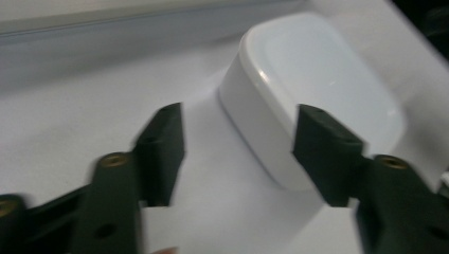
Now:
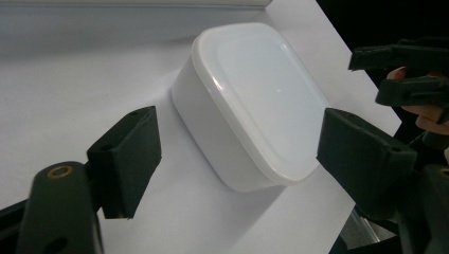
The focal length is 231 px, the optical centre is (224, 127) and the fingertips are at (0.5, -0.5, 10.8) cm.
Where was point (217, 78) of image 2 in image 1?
[266, 73]
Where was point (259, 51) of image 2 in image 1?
[309, 42]
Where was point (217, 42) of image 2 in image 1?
[265, 37]
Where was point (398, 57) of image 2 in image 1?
out of view
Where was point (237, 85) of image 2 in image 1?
[286, 78]
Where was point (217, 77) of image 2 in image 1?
[266, 72]
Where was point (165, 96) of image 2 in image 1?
[213, 96]
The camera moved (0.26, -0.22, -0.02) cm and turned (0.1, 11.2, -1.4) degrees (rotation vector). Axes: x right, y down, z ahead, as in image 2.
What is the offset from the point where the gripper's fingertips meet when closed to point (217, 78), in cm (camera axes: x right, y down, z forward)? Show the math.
Match in image 1: (266, 73)
Lens distortion: small
With the camera's turn undone = (266, 73) rotated by (-0.1, -11.2, 1.4) degrees = (222, 75)
Disparity in x = 222 − 217 = 5 px, too small to triangulate
Depth by eye ≈ 14.6 cm
Right of the camera = (x − centre x) × depth / focal length = (217 − 224) × 14.6 / 231 = -0.4 cm
Down from the camera = (y − centre y) × depth / focal length = (78 − 127) × 14.6 / 231 = -3.1 cm
Offset = (right, down, depth) − fingertips = (-0.4, -3.1, 14.6) − (0.5, -0.5, 10.8) = (-0.9, -2.6, 3.8) cm
Would the fingertips close on that exact spot? no
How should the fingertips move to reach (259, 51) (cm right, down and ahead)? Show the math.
Match in image 1: (309, 42)
Lens distortion: small
With the camera's turn undone = (309, 42) rotated by (-0.1, -11.2, 1.4) degrees = (262, 48)
Disparity in x = 262 − 259 = 3 px, too small to triangulate
Depth by eye ≈ 18.4 cm
Right of the camera = (x − centre x) × depth / focal length = (259 − 224) × 18.4 / 231 = 2.8 cm
Down from the camera = (y − centre y) × depth / focal length = (51 − 127) × 18.4 / 231 = -6.1 cm
Offset = (right, down, depth) − fingertips = (2.8, -6.1, 18.4) − (0.5, -0.5, 10.8) = (2.3, -5.6, 7.6) cm
Would the fingertips close on that exact spot? no
